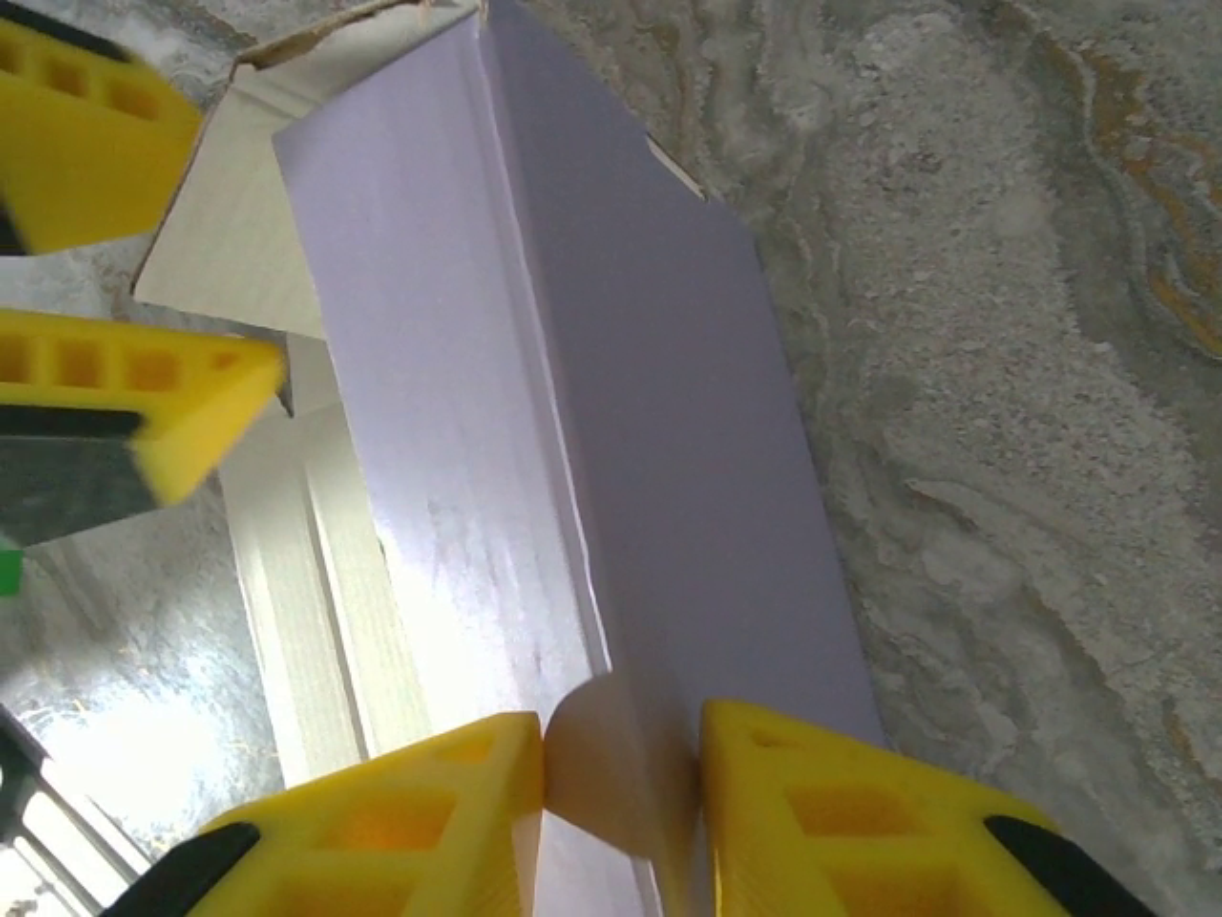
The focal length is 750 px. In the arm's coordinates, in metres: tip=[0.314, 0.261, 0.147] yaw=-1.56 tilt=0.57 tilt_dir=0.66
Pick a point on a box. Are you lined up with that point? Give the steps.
Box: pixel (575, 469)
Where the gripper would land: (622, 741)
Error right in the image: about -0.002 m
Error up in the image: about 0.034 m
Image right, in the arm's axes = (cos(yaw), sin(yaw)) = (cos(-1.56), sin(-1.56)) = (0.011, -1.000)
Image up, in the arm's axes = (-sin(yaw), cos(yaw)) = (1.000, 0.011)
Move = error right * image right + error up * image up = -0.002 * (0.011, -1.000) + 0.034 * (1.000, 0.011) = (0.034, 0.002) m
Goal = tip + move = (0.314, 0.261) + (0.034, 0.002) = (0.348, 0.263) m
Length of the move = sqrt(0.034^2 + 0.002^2) = 0.034 m
Lined up (within 0.02 m)? 0.034 >= 0.02, so no
